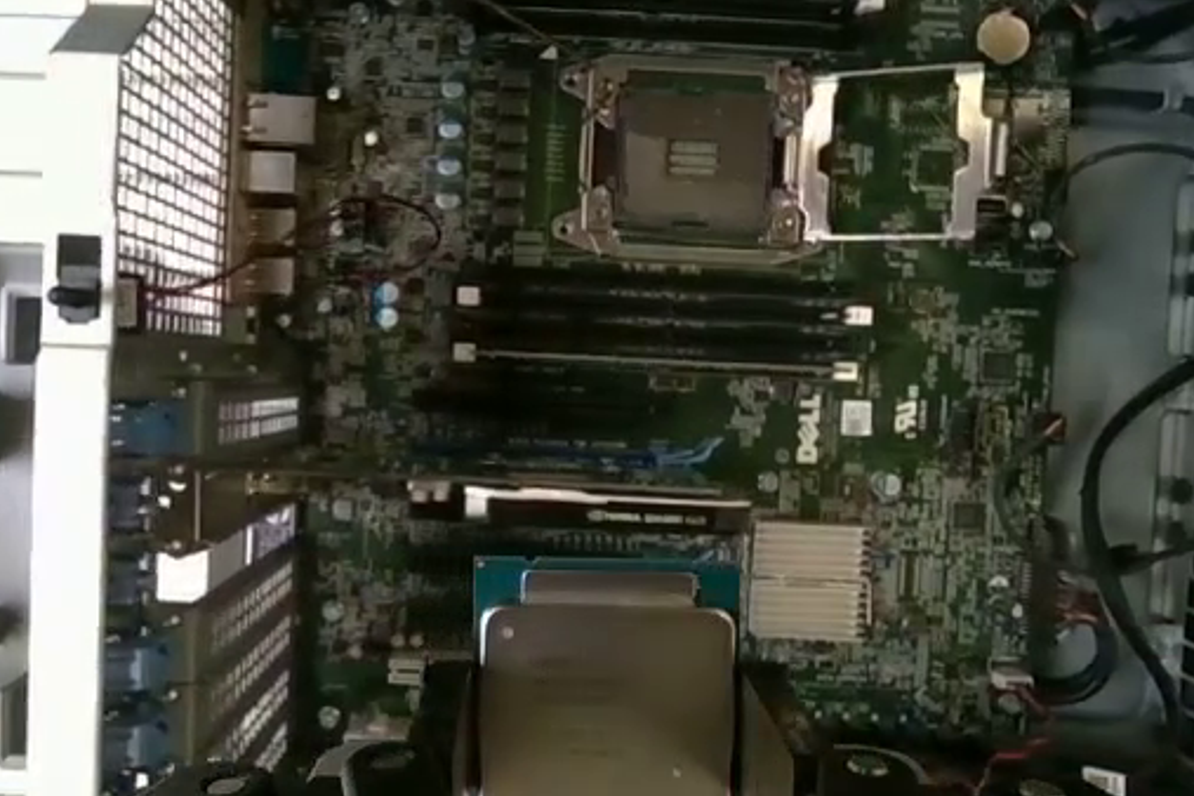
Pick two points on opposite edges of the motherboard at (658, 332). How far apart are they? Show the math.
Real size: about 29.5 cm
Edges: (279, 332), (1051, 332)
Apparent size = 1051 - 279 = 772 px
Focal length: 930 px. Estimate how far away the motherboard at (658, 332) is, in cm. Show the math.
Distance from the camera = focal length * real size / apparent size = 930 * 29.5 / 772 = 35.5 cm
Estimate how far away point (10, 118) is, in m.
0.376
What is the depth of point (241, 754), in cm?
29.6
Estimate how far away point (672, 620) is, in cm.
15.7
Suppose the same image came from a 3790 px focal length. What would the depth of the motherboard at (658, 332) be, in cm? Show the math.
Distance from the camera = focal length * real size / apparent size = 3790 * 29.5 / 772 = 144.8 cm
